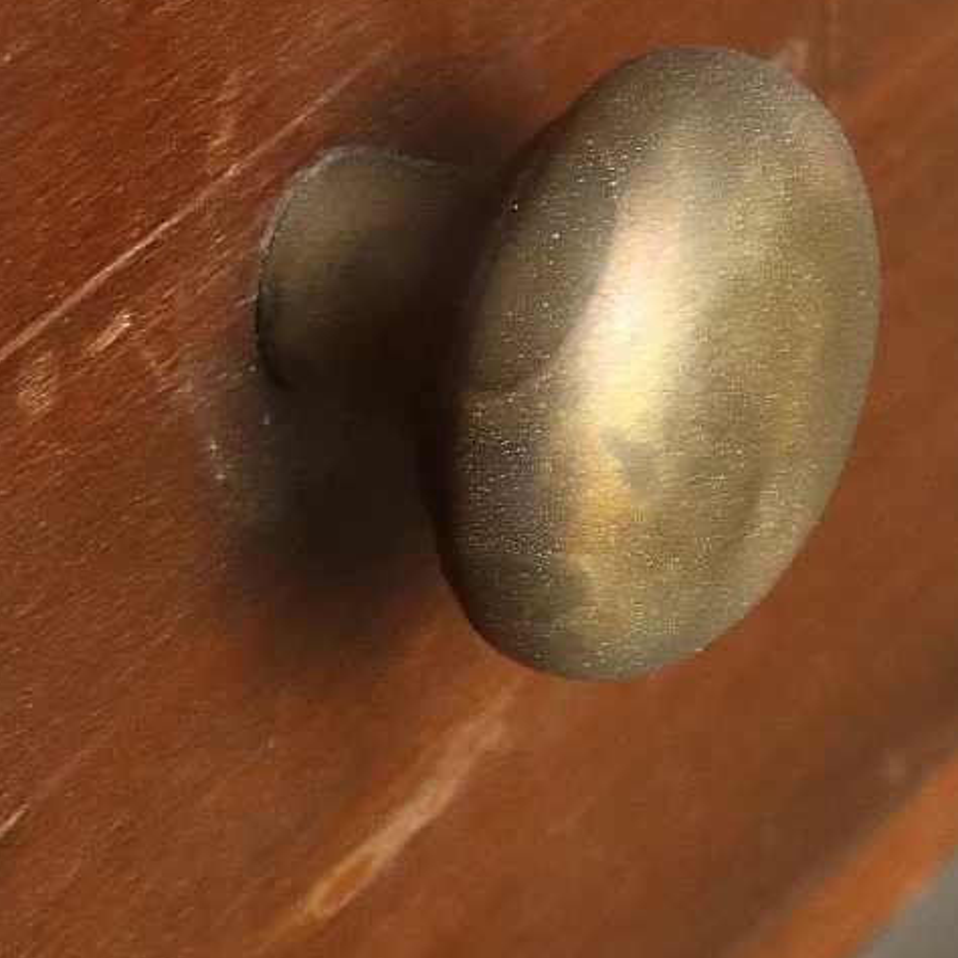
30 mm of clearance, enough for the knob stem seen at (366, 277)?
Yep.
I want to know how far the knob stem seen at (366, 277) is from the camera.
284 mm.
